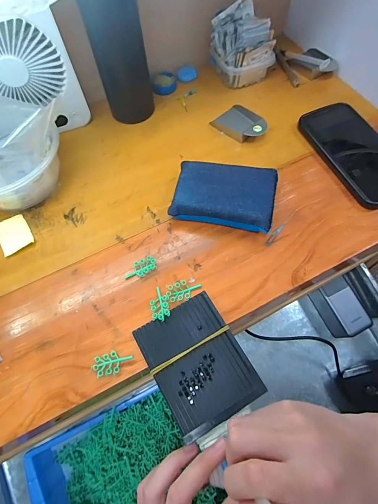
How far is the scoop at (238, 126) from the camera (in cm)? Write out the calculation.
Edge pixels: (210, 122), (267, 127)
Actual span ≈ 7.8 cm
Span in pixels = √((267 - 210)² + (127 - 122)²) = 57 px
Focal length ≈ 300 px
Depth = focal length · actual span / span in pixels = 300 · 7.8 / 57 = 41.1 cm
